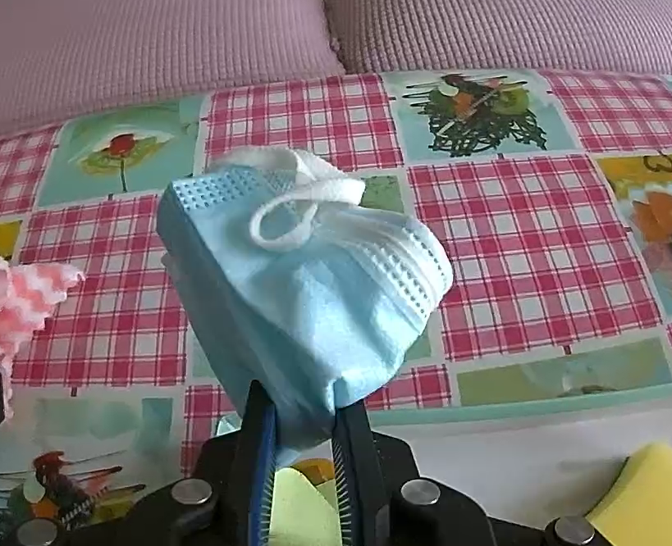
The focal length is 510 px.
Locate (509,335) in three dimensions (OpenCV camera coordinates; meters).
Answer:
(0.085, 0.030, 0.234)

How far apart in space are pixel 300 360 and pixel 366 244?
29 mm

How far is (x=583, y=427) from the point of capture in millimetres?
199

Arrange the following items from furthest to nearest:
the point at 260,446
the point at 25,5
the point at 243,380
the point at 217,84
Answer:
the point at 25,5
the point at 217,84
the point at 243,380
the point at 260,446

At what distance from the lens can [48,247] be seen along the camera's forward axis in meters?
0.28

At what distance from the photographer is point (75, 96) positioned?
1.238 ft

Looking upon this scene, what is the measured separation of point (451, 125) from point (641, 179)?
0.13m

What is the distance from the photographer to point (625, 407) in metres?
0.20

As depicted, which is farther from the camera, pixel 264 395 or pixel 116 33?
pixel 116 33

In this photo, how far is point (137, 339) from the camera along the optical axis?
0.798ft

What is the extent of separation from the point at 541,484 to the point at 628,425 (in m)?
0.05

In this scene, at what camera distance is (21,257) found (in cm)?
27.6

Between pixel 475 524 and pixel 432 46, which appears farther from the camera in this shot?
pixel 432 46

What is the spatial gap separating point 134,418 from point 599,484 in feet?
0.71

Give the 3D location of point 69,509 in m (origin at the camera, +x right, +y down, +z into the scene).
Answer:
(-0.124, 0.113, 0.196)

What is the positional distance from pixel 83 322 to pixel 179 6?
352 mm

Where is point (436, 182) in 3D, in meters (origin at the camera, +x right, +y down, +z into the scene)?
(0.059, -0.053, 0.288)

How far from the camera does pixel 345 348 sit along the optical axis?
0.346 ft

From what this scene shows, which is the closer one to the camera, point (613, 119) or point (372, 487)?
point (372, 487)

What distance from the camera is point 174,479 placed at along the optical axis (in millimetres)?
205

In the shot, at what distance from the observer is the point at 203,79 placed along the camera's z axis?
0.38 meters

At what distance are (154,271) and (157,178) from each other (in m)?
0.07

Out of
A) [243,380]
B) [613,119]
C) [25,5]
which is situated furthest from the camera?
[25,5]
